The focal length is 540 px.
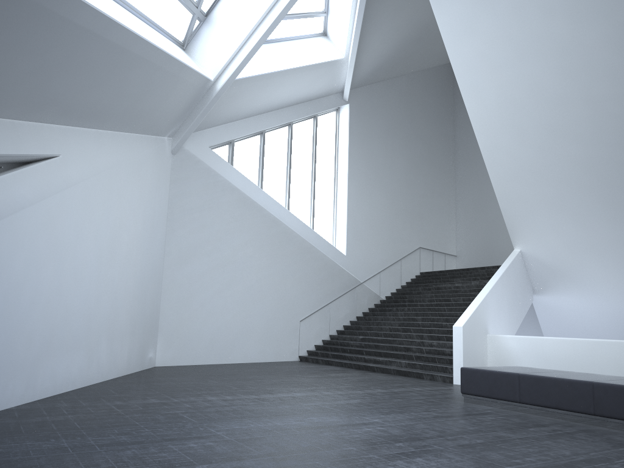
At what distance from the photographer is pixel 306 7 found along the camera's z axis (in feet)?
51.1

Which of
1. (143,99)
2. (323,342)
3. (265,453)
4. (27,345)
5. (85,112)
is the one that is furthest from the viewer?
(323,342)

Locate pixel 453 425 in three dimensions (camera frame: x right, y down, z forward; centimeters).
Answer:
(180, 242, 685)

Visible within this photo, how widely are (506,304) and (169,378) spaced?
9.33 metres

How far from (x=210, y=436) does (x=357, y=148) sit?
16345mm

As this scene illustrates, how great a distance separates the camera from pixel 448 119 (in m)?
26.8

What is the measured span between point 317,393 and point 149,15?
7.83m

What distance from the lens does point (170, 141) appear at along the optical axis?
14.4 metres

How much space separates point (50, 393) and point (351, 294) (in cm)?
1293

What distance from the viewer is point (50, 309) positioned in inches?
314

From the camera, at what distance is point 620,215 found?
42.3 ft

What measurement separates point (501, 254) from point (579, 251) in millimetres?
9015

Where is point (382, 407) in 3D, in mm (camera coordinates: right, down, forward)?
(1061, 2599, 8073)

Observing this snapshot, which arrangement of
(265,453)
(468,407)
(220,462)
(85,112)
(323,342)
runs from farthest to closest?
(323,342) > (85,112) > (468,407) > (265,453) > (220,462)

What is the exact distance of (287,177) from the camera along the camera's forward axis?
733 inches

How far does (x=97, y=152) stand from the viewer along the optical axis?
9.76 metres

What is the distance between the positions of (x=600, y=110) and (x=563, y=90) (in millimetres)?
836

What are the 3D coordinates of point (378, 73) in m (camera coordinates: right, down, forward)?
(2.61, -6.33, 21.32)

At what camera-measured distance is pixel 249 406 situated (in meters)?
7.75

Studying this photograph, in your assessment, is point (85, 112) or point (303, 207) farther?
point (303, 207)

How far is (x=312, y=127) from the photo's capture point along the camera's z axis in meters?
19.9

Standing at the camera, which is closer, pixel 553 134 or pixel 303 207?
pixel 553 134

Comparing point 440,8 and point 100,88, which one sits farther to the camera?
point 440,8
